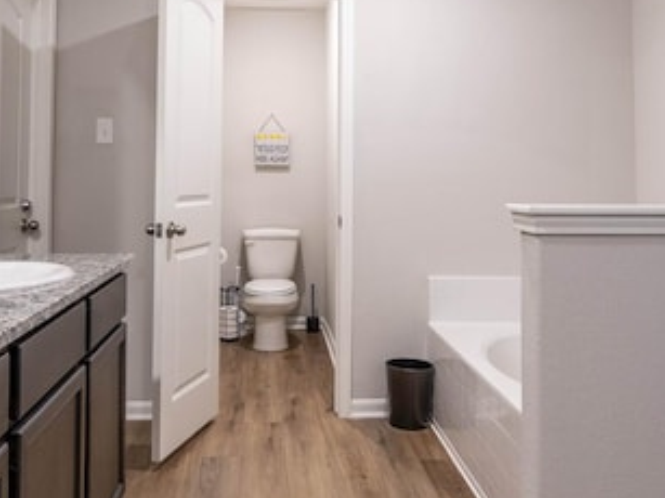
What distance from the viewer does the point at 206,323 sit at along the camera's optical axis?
2887 mm

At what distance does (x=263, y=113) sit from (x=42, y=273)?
3.51 m

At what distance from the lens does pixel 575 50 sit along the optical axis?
3176mm

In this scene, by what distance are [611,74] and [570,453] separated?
2.19 metres

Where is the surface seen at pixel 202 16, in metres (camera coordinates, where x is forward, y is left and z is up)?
(2.78, 0.56, 1.00)

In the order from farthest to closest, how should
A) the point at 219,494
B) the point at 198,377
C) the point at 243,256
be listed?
the point at 243,256, the point at 198,377, the point at 219,494

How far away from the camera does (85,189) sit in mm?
2927

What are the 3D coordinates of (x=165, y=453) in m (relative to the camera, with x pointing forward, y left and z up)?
(2.51, 0.66, -0.80)

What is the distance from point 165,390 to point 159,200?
0.75m

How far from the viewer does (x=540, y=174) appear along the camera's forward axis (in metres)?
3.17

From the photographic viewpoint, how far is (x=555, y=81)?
3168mm

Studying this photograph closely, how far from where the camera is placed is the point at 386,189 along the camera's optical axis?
3081mm

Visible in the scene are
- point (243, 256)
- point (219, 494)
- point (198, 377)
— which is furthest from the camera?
point (243, 256)

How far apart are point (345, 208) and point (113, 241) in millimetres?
1079

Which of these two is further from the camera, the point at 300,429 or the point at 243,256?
the point at 243,256

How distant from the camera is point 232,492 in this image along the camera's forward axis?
2276mm

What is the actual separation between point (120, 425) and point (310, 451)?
0.90 m

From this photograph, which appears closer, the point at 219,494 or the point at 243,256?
the point at 219,494

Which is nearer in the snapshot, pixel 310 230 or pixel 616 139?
pixel 616 139

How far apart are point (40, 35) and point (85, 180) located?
648mm

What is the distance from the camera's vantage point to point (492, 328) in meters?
2.99

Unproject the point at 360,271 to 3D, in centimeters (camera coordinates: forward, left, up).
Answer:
(307, -13, -11)

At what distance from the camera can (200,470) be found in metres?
2.45
